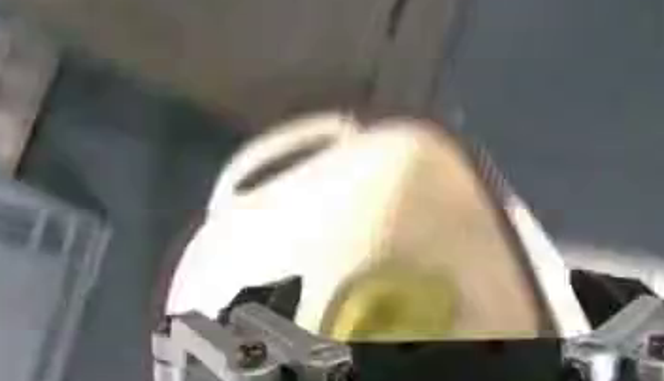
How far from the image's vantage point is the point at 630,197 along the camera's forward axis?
0.828 m

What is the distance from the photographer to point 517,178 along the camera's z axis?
0.933 meters

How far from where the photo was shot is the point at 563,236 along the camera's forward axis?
871 mm

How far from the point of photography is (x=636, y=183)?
0.828 meters

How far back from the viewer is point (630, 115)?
85.7cm
